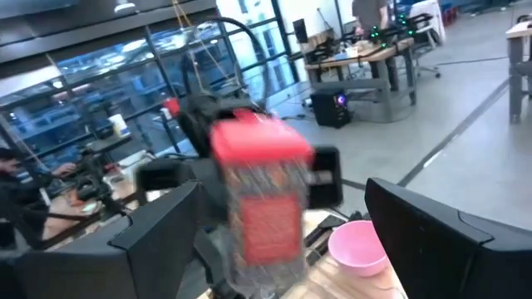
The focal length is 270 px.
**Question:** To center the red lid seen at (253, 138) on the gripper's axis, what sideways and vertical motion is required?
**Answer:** Left by 1.6 cm, up by 1.4 cm.

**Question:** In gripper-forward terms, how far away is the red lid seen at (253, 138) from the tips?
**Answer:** 3.2 cm.

